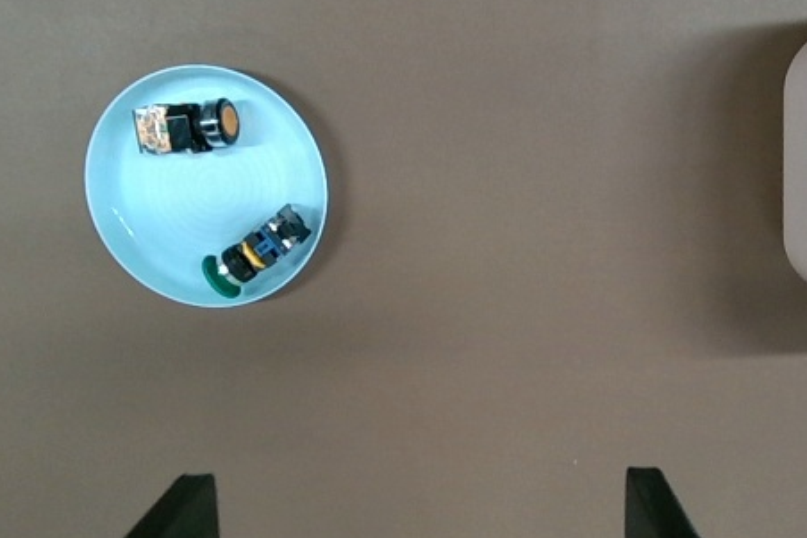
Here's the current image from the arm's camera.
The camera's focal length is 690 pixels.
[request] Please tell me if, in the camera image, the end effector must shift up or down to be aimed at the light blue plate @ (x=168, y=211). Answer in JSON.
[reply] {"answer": "up"}
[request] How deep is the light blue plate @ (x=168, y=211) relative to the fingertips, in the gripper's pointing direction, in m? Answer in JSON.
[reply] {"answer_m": 0.380}
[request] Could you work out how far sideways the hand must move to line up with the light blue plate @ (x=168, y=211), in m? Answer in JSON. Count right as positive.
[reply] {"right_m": -0.226}
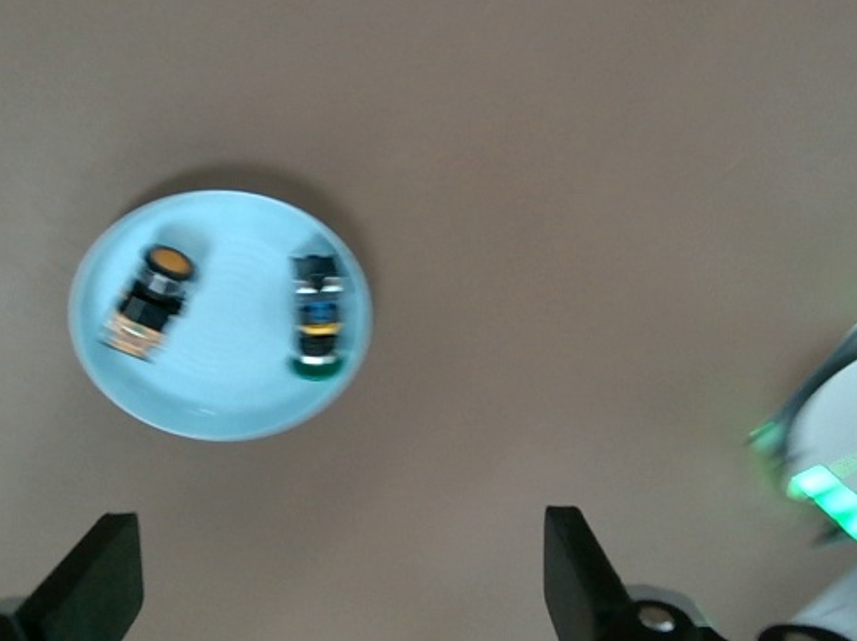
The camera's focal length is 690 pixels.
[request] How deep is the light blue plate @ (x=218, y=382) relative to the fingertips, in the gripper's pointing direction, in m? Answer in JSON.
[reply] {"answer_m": 0.312}
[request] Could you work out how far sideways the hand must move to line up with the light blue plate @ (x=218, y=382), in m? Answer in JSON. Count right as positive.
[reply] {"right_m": -0.111}
